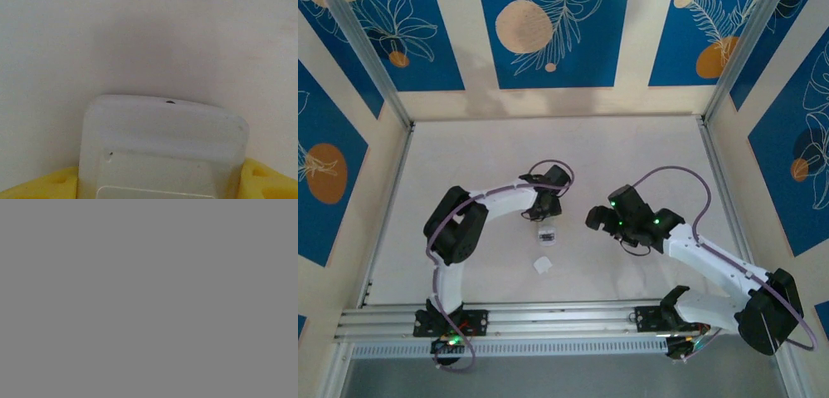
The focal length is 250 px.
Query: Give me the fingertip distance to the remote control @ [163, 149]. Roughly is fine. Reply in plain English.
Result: The straight-line distance between the gripper tips and the remote control @ [163, 149] is 2 cm.
